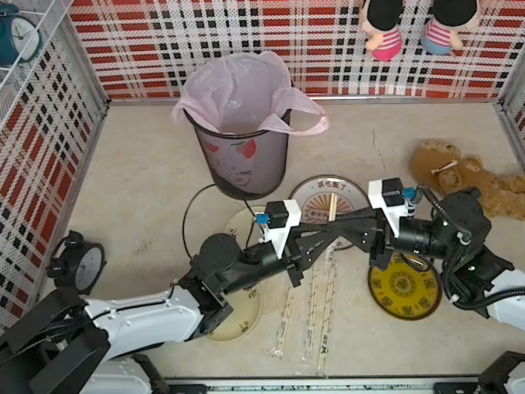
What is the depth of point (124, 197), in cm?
104.6
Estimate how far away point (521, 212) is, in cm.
89.3
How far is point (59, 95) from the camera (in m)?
1.07
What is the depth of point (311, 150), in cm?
111.7
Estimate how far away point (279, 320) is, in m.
0.84
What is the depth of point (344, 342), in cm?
81.3
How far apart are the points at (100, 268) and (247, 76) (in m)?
0.52
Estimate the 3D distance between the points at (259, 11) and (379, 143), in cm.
46.4
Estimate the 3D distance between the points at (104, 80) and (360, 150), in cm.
75.0
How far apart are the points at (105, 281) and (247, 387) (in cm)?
36.9
